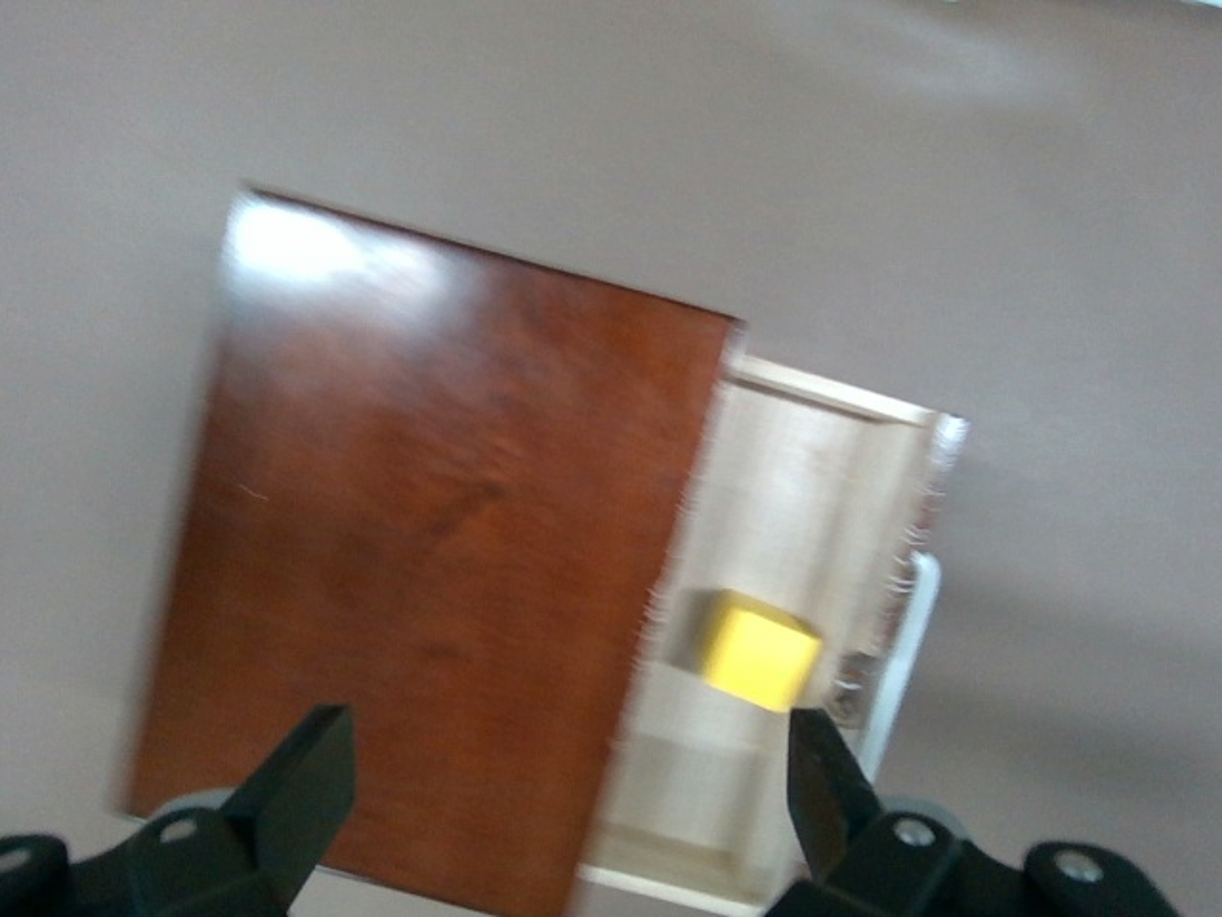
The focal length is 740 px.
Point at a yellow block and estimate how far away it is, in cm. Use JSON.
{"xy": [745, 650], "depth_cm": 44.1}
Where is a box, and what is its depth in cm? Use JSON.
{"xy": [421, 575], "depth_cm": 38.4}
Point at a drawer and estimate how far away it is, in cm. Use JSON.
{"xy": [804, 495], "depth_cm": 46.0}
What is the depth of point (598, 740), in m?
0.390
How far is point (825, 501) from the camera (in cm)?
45.9
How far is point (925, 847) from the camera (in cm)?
10.1
